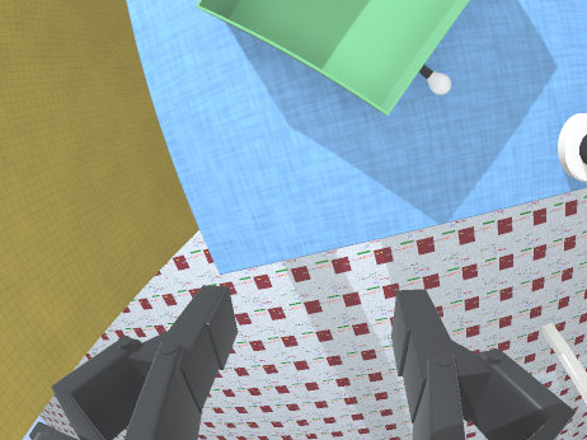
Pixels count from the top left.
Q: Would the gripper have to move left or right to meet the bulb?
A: right
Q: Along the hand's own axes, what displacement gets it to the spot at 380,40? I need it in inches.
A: right 2, up 5, forward 11
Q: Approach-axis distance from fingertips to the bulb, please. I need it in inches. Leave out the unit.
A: 10
